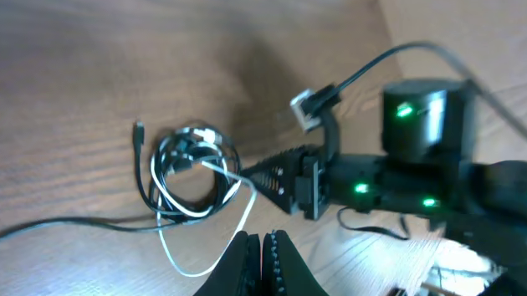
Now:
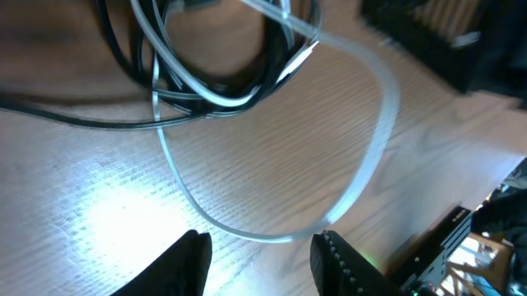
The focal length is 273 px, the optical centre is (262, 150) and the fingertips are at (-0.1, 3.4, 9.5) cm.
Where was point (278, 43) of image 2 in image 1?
[222, 183]
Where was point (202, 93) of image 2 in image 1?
[182, 210]
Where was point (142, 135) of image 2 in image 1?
[151, 236]
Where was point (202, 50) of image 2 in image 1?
[182, 190]
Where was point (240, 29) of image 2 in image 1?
[202, 178]
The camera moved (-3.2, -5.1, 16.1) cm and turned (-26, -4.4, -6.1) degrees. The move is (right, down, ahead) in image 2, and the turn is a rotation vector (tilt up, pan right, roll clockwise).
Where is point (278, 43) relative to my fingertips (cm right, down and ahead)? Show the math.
In image 1: (222, 183)
Lens distortion: small
Corrected for the turn = (222, 183) rotated by (26, 4.4, 6.1) degrees = (245, 52)
Shift in x = 245 - 278 = -33 px
Pixels from centre = 245 - 262 = -17 px
Depth = (focal length × move right - pixels from centre × move ahead) / shift = (273 × (-3.2) - (-17) × 16.1) / (-33) = (-873.6 - (-273.7)) / (-33) = -599.9 / (-33) = 18.2 cm
Right of the camera = (x - centre x) × depth / focal length = (278 - 262) × 18.2 / 273 = 1.1 cm
Down from the camera = (y - centre y) × depth / focal length = (43 - 150) × 18.2 / 273 = -7.1 cm
From the fingertips = (right, down, depth) - fingertips = (1.1, -7.1, 18.2) - (-0.1, 3.4, 9.5) = (1.2, -10.5, 8.7) cm
Between the fingers? no
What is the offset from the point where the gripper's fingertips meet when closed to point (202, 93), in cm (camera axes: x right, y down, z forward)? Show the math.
In image 1: (182, 210)
Lens distortion: small, but the parallax is too slight for a reliable depth
Depth ≈ 15.6 cm
Right of the camera = (x - centre x) × depth / focal length = (202 - 262) × 15.6 / 273 = -3.4 cm
Down from the camera = (y - centre y) × depth / focal length = (93 - 150) × 15.6 / 273 = -3.3 cm
From the fingertips = (right, down, depth) - fingertips = (-3.4, -3.3, 15.6) - (-0.1, 3.4, 9.5) = (-3.3, -6.7, 6.1) cm
Between the fingers? no
